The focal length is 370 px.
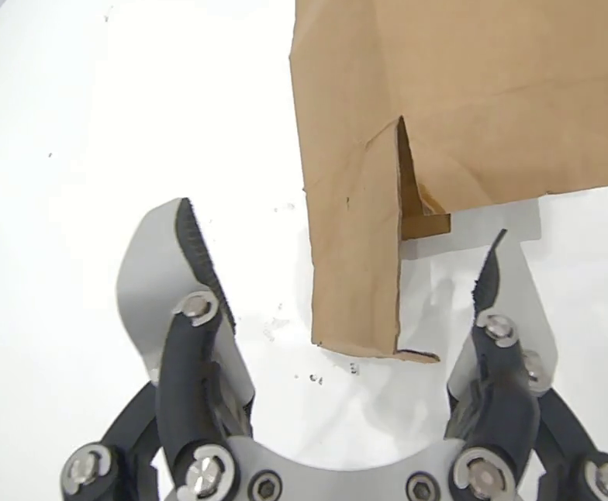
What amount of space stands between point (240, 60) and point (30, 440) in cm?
28.7

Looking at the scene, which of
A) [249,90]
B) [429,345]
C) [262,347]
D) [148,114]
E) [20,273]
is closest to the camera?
[429,345]

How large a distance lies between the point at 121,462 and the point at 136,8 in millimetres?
302

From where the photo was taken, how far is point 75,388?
25.0 cm

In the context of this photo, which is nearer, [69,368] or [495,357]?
[495,357]

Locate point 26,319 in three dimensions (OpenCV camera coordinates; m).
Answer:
(-0.194, 0.048, 0.274)

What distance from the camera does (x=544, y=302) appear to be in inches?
6.12

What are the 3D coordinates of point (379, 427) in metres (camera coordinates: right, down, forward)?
(0.036, 0.084, 0.177)

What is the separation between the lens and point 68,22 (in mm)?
293

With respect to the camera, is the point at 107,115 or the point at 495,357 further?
the point at 107,115

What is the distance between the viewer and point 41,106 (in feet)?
0.961

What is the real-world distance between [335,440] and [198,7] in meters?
0.280

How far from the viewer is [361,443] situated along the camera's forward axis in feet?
0.590

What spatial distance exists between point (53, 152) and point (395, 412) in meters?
0.292

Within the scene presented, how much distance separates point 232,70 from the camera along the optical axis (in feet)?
0.757

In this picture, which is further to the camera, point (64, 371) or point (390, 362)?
point (64, 371)

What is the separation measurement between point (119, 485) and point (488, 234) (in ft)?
0.531

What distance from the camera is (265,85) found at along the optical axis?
22.0 cm

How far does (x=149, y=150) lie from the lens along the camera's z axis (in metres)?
0.248

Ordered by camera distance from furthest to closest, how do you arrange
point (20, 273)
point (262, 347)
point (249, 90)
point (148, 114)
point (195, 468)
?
point (20, 273) → point (148, 114) → point (249, 90) → point (262, 347) → point (195, 468)

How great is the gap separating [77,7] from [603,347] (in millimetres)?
415

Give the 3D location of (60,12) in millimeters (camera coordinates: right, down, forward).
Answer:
(-199, -193, 298)

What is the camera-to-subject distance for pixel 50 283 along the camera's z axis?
0.880 ft
